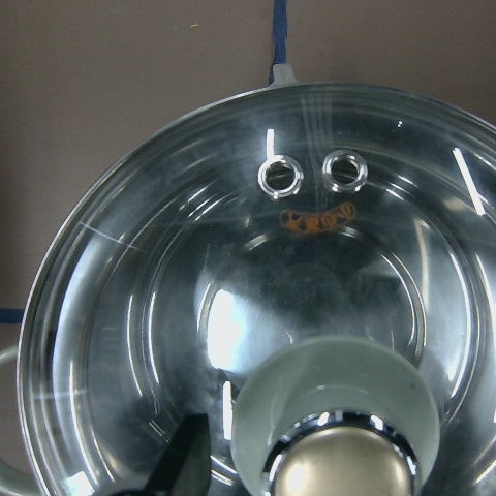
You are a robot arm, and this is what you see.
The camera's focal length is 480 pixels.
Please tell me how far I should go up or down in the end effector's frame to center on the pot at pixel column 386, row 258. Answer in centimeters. up: 4
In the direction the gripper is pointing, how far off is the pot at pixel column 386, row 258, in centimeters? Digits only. 12
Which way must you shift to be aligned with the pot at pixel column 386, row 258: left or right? right
